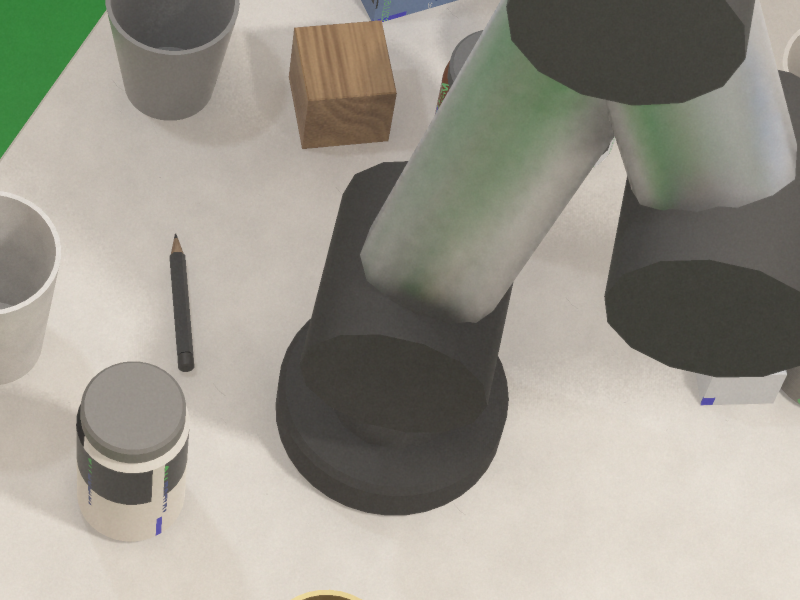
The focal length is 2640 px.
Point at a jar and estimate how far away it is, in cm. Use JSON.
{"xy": [132, 451], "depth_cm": 145.1}
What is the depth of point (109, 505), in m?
1.506
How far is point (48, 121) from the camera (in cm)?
169.0
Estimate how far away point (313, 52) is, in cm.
166.8
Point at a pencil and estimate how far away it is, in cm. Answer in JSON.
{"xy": [181, 307], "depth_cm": 162.1}
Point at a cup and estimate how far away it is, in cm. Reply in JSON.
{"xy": [165, 72], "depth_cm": 163.6}
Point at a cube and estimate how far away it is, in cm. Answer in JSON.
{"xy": [342, 84], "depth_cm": 165.8}
